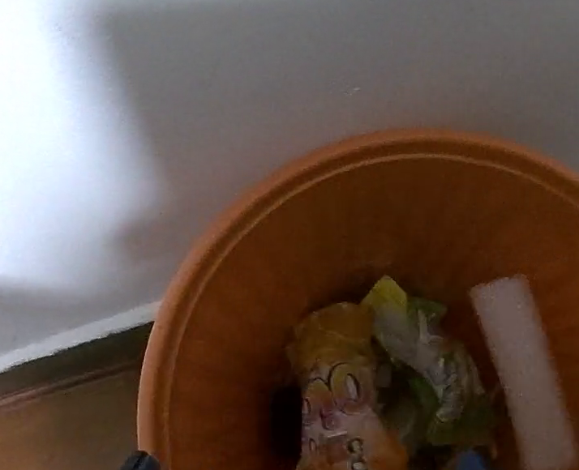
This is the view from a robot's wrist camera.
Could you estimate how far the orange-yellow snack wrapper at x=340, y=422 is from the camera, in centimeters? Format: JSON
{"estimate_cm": 27.0}
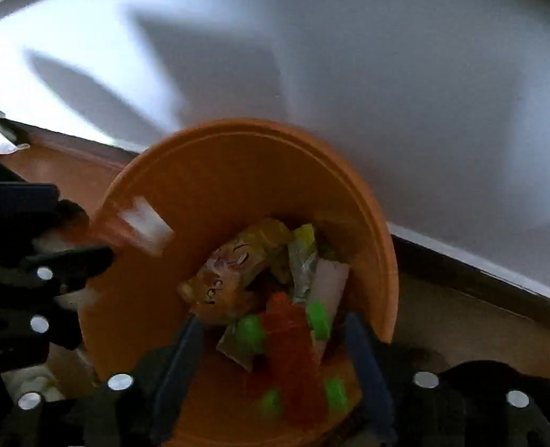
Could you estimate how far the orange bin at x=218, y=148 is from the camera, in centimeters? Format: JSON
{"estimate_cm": 24.3}
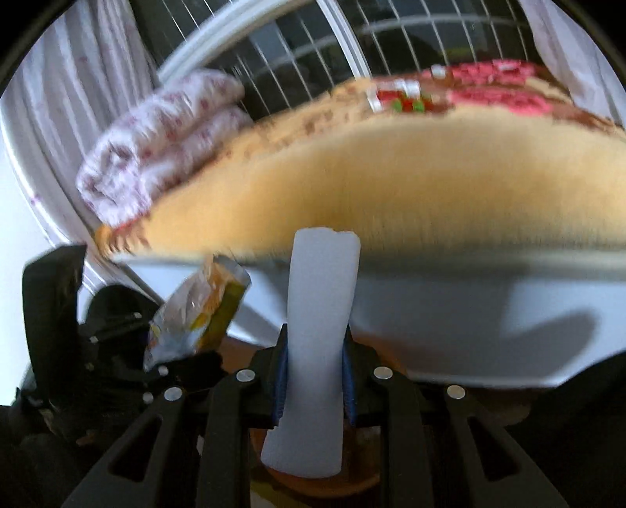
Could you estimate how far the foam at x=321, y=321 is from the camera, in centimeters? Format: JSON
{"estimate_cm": 10.0}
